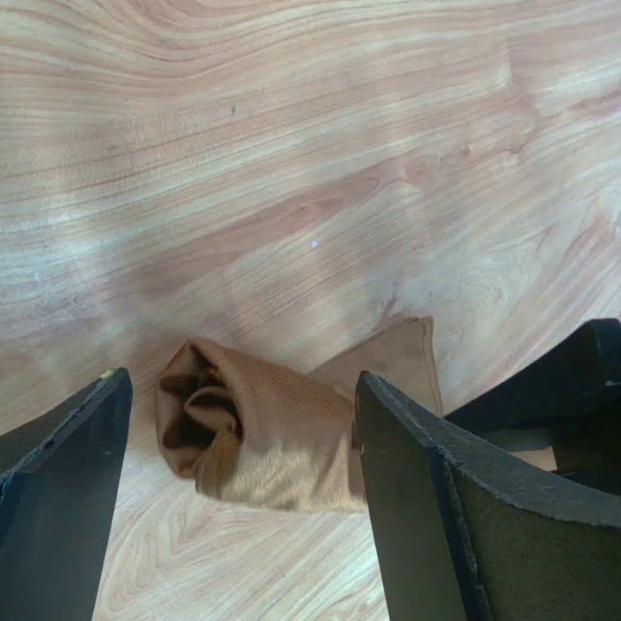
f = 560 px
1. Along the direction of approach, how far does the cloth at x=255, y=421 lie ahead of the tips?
About 0.9 centimeters
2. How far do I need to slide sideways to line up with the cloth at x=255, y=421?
0.4 centimeters to the right
